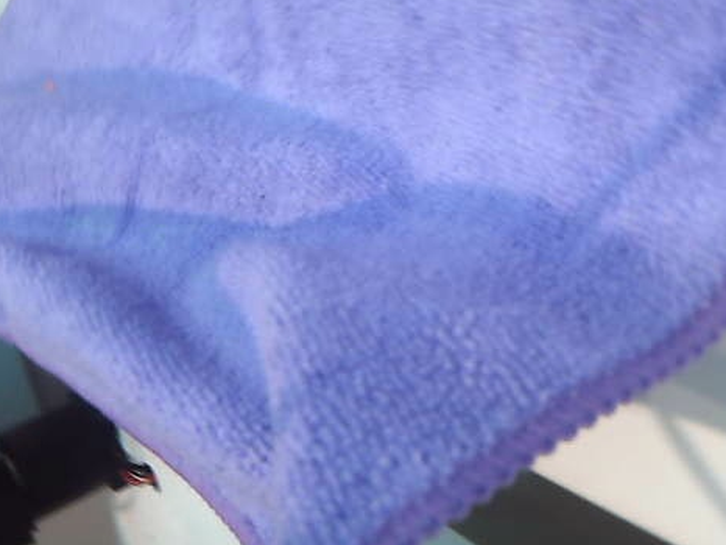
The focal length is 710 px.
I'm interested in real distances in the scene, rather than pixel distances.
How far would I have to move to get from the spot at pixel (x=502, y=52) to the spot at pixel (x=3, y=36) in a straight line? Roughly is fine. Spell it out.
twenty-five centimetres
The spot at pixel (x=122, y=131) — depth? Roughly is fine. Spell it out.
twenty-one centimetres
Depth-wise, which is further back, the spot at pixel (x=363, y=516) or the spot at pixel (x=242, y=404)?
the spot at pixel (x=242, y=404)
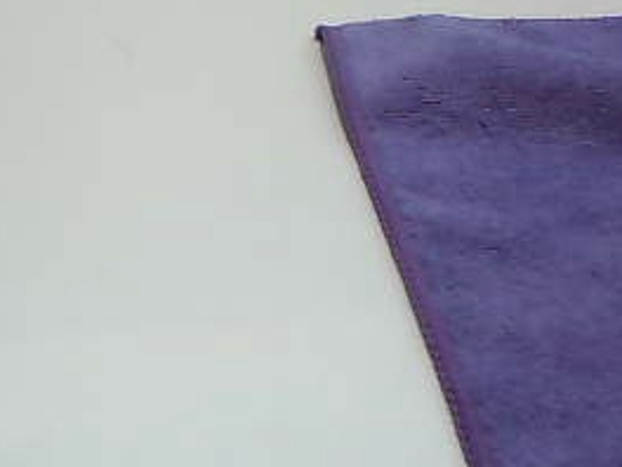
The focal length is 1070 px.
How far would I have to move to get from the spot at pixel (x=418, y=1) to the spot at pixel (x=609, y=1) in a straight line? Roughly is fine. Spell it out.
seven centimetres
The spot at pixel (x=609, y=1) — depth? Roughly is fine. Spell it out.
thirty-nine centimetres
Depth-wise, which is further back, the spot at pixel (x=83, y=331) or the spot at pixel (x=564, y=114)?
the spot at pixel (x=564, y=114)
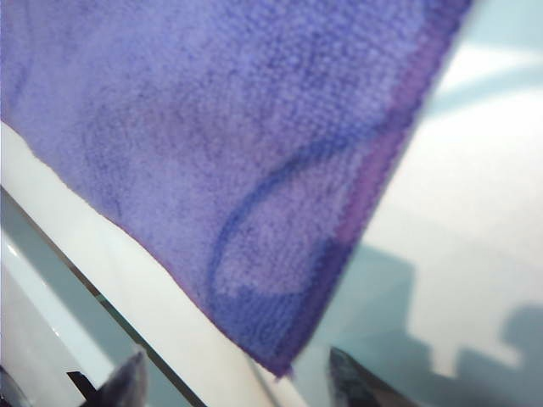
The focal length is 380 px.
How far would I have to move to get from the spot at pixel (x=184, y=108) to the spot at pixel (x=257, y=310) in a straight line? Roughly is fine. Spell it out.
six centimetres
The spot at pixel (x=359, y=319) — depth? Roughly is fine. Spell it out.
nine centimetres
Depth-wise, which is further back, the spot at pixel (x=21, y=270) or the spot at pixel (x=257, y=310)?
the spot at pixel (x=21, y=270)
